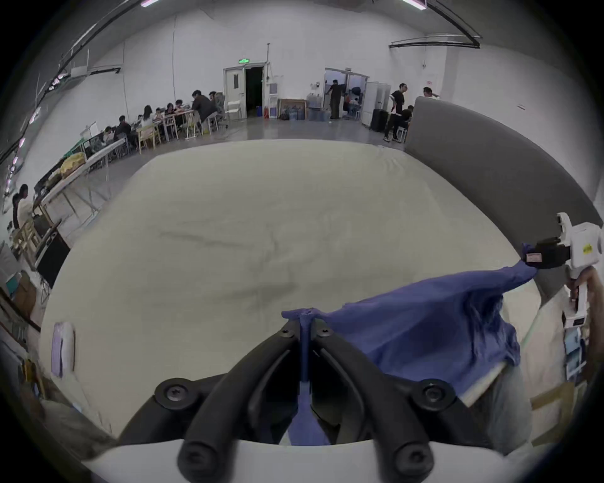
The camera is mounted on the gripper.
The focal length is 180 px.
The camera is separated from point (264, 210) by 0.50 m.
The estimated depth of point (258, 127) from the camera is 4.13 m.
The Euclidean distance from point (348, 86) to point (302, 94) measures 1.89 m.
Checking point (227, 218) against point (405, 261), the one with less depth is point (405, 261).
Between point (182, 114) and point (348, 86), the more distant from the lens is point (348, 86).
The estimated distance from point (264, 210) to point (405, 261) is 0.40 m.
